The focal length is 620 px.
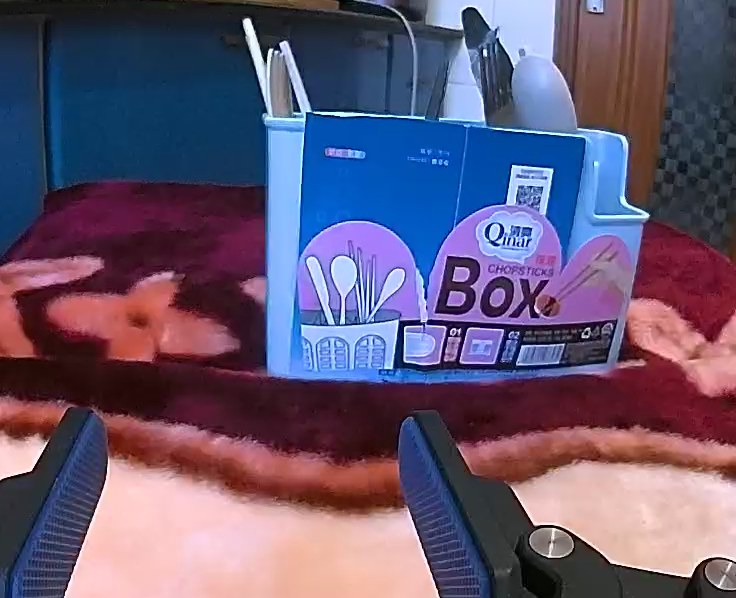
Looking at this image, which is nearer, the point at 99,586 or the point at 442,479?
the point at 442,479

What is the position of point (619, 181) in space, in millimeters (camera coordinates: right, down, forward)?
(142, -62, 320)

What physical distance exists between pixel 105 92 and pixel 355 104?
0.63 metres

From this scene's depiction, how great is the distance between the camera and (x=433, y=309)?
270 millimetres

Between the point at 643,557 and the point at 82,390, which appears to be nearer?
the point at 643,557

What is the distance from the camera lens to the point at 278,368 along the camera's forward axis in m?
0.28

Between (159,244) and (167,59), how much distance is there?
416 mm

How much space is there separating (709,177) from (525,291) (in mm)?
1417

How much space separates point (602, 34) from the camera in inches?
54.21

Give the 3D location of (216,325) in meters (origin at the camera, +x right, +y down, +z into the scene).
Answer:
(-0.080, 0.014, 0.321)

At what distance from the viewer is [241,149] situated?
0.90 m

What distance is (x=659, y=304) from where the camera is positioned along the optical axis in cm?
38.8

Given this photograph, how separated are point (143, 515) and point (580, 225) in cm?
21.8

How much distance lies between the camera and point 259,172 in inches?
37.67

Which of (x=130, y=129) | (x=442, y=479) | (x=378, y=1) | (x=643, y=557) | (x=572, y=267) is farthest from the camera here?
(x=378, y=1)

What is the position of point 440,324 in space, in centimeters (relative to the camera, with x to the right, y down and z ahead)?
(3.2, 1.1, 27.5)

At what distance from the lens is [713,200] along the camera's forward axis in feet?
4.62

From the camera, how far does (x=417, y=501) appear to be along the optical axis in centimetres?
11.1

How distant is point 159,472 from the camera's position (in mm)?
201

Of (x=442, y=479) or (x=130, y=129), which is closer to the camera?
(x=442, y=479)

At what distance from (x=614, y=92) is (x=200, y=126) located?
109.7cm

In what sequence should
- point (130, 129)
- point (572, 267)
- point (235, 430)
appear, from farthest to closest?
1. point (130, 129)
2. point (572, 267)
3. point (235, 430)

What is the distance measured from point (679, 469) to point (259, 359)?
207 mm
